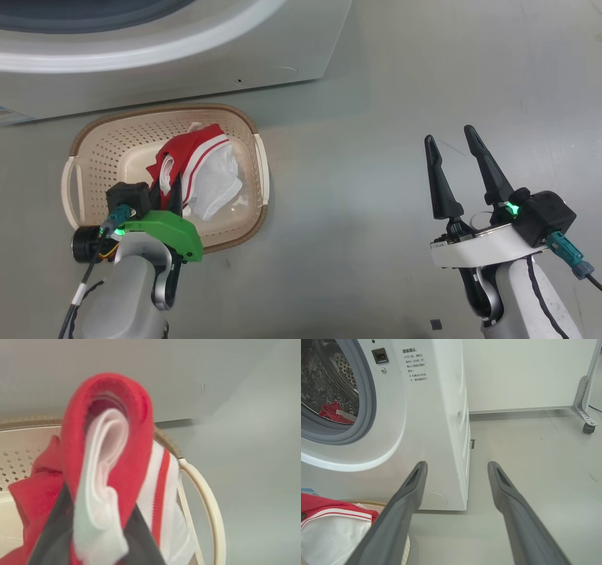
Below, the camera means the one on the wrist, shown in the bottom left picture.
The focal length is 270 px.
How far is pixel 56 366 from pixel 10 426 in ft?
0.222

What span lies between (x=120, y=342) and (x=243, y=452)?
303mm

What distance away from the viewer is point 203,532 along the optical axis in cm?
37.4

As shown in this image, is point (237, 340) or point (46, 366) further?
point (237, 340)

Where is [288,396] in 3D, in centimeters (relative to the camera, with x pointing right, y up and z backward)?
(25.5, 10.5, -55.6)

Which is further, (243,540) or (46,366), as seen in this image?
(243,540)

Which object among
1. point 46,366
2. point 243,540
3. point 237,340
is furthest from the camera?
point 243,540

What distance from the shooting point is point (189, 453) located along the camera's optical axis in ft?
1.385

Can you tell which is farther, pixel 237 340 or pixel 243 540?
pixel 243 540

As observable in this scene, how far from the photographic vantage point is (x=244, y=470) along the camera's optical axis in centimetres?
44.2

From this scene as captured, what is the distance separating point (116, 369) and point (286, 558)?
0.334 m

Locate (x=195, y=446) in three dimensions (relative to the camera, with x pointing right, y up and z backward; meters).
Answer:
(0.067, 0.007, -0.431)

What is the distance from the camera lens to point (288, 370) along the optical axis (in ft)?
1.945

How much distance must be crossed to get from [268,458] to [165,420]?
179 mm

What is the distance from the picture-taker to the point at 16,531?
0.965ft

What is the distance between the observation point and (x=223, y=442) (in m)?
0.453

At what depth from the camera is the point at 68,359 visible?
0.710ft

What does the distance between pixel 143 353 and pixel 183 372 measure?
69 mm

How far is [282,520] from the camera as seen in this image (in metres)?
0.424

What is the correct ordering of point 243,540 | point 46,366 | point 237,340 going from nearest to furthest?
point 46,366
point 237,340
point 243,540

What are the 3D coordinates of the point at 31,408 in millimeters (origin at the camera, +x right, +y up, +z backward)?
(-124, 45, -263)

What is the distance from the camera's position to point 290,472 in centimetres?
47.2

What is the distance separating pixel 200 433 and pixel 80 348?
276 mm
